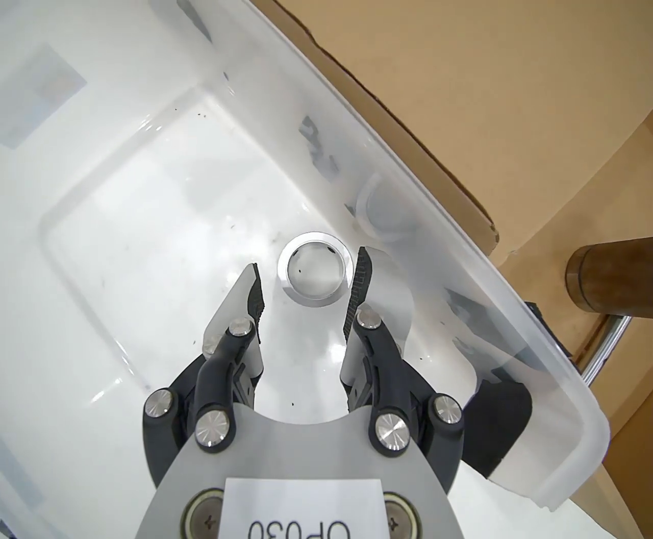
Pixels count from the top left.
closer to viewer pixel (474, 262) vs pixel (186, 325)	Pixel (474, 262)
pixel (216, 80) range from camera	17.3 cm
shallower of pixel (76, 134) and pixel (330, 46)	Pixel (330, 46)
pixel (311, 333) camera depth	17.3 cm
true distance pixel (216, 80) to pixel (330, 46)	9.4 cm
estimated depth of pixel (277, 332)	17.4 cm
